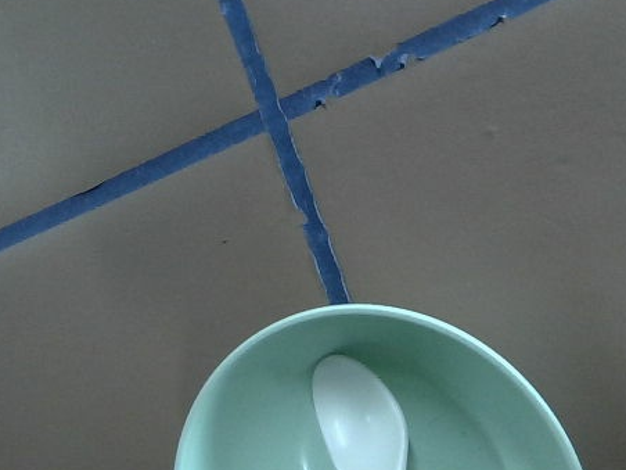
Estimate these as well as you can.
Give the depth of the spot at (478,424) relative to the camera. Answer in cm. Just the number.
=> 23.0
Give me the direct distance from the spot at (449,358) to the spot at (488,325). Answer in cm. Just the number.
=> 3.3
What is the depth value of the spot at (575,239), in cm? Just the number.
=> 23.2
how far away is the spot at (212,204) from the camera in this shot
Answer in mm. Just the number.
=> 279
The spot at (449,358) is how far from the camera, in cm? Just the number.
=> 21.8
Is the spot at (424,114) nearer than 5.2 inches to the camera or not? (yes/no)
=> No
